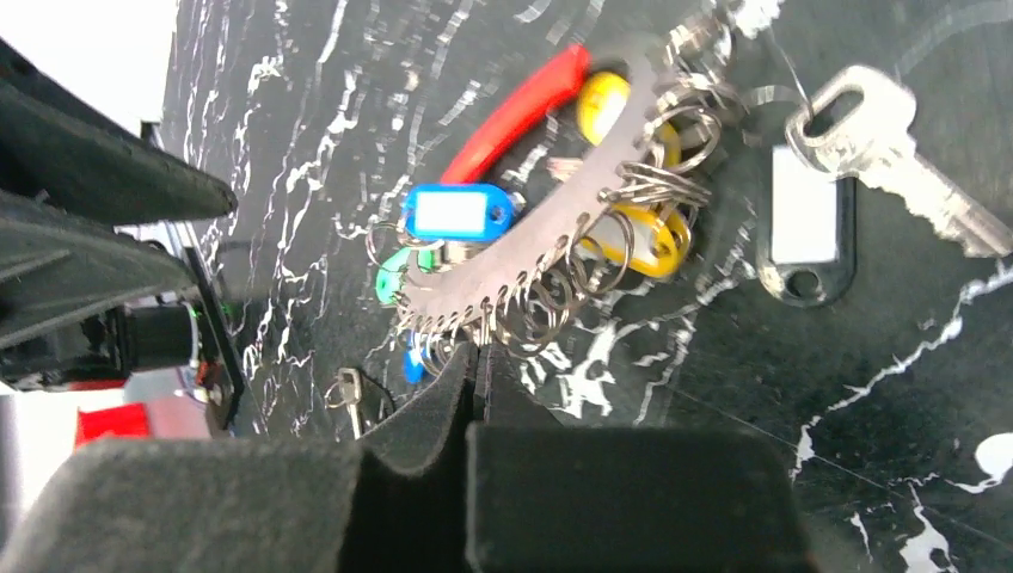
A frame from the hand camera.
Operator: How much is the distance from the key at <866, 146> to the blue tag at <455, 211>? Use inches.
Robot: around 5.2 in
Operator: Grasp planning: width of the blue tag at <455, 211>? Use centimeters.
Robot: around 2.1 cm
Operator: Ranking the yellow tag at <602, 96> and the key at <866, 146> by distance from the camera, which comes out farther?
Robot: the yellow tag
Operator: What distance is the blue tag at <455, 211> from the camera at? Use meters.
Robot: around 0.200 m
